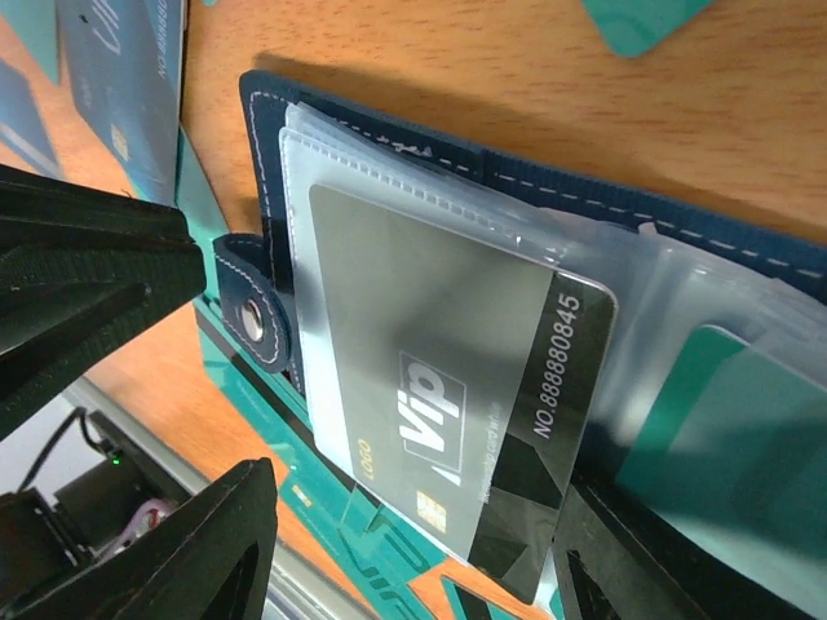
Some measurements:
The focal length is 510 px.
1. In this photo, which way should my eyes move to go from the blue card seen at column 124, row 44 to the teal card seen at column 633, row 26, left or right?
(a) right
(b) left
(a) right
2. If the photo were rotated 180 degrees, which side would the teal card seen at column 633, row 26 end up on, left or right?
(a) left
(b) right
(a) left
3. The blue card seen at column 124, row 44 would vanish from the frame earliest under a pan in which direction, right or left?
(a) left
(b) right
(b) right
